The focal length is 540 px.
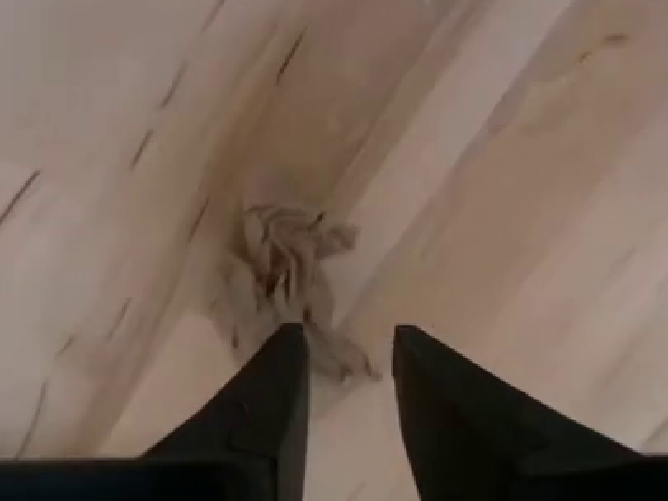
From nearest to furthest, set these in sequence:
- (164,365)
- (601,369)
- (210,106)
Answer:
(210,106) < (164,365) < (601,369)

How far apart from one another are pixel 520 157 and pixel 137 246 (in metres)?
0.111

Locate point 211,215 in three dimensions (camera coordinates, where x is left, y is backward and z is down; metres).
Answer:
(0.034, -0.147, -0.010)

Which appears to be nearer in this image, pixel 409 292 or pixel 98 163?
pixel 98 163

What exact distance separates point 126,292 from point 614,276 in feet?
0.496

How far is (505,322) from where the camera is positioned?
0.174m

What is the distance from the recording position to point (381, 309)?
166 mm

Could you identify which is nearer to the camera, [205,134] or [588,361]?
[205,134]

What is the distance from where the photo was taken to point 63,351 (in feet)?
0.508

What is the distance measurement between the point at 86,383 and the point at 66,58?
0.094 metres

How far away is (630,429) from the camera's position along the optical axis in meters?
0.198

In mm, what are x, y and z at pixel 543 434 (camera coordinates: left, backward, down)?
(-24, -63, 21)

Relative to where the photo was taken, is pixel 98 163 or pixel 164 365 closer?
pixel 98 163

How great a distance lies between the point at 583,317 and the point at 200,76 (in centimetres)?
14.0

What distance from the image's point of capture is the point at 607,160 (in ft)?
0.523

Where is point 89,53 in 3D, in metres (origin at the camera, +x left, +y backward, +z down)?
(0.060, -0.128, -0.049)

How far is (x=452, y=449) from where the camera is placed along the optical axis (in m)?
0.074

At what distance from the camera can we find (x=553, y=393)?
0.187 meters

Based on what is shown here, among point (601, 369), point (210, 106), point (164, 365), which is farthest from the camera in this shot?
point (601, 369)

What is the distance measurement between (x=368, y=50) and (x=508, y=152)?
49 millimetres

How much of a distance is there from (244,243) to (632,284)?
12.5cm

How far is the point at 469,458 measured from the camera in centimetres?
6.9

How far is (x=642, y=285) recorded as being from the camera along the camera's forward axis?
0.177 meters
